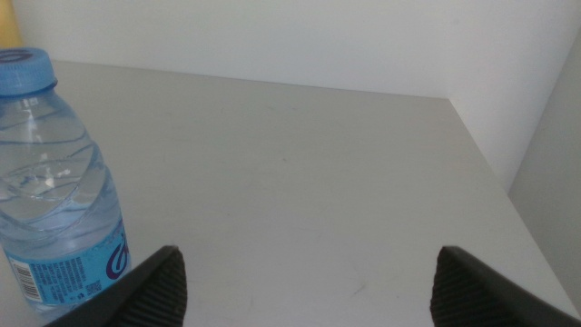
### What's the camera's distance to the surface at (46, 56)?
It's roughly 7.2 inches from the lens.

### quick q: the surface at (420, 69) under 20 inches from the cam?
no

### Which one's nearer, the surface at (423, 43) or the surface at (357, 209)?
That would be the surface at (357, 209).

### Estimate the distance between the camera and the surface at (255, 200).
About 14.9 inches.

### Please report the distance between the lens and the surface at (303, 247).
Around 13.0 inches.

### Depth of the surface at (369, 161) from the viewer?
Maybe 18.0 inches.

